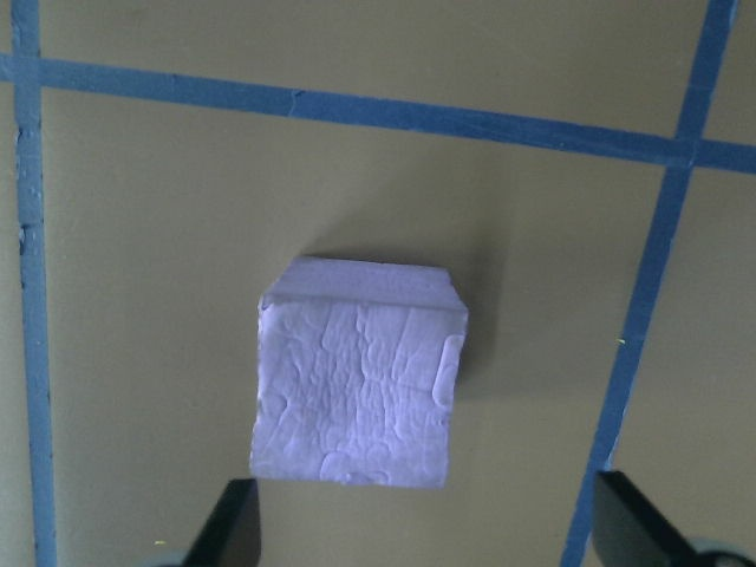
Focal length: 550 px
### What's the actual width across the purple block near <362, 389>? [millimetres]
56 mm.

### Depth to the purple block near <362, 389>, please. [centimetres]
15.7 cm.

